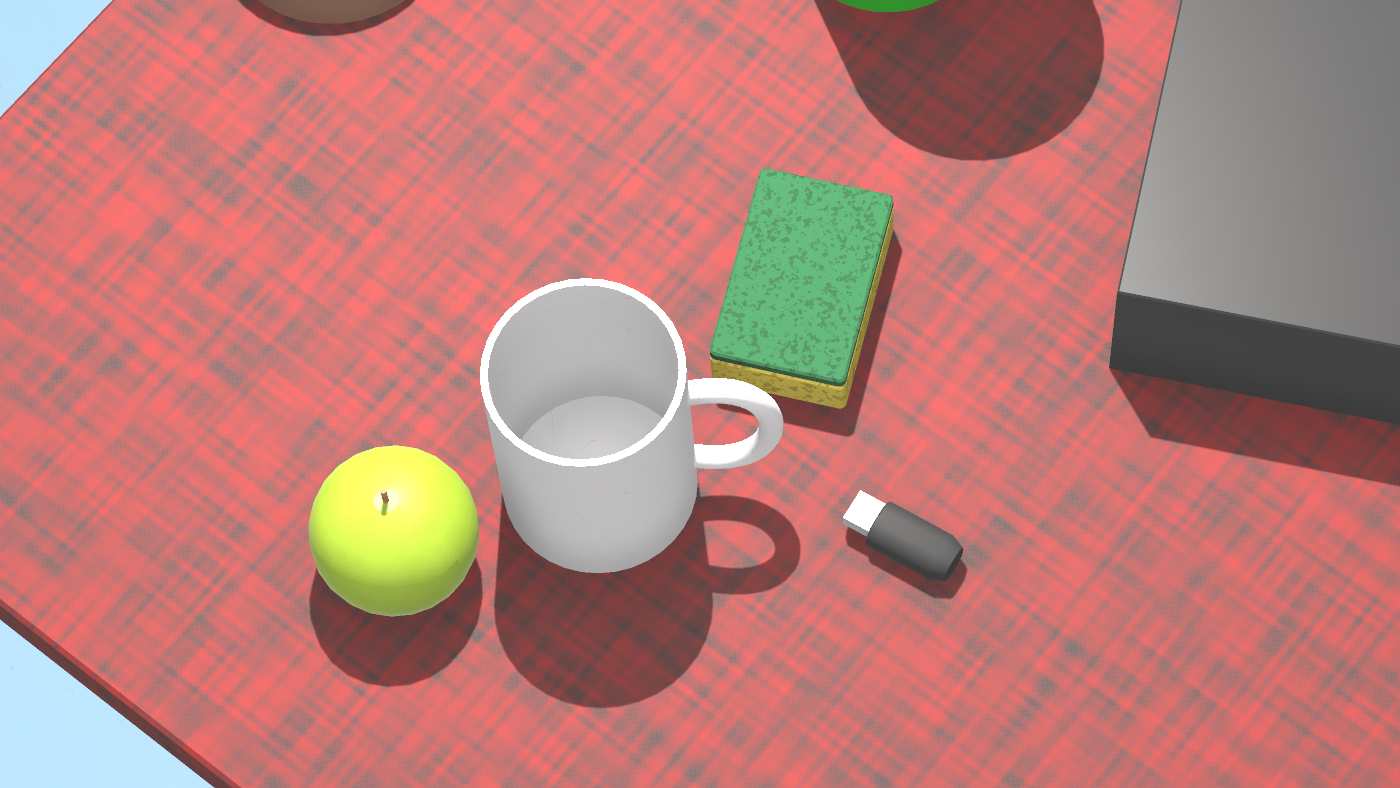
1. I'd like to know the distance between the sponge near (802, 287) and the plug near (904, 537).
0.12 meters
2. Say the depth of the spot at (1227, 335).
1.80 meters
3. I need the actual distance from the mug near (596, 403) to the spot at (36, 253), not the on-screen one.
0.25 meters
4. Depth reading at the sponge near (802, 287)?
1.85 meters
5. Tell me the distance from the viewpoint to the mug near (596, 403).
1.86 meters
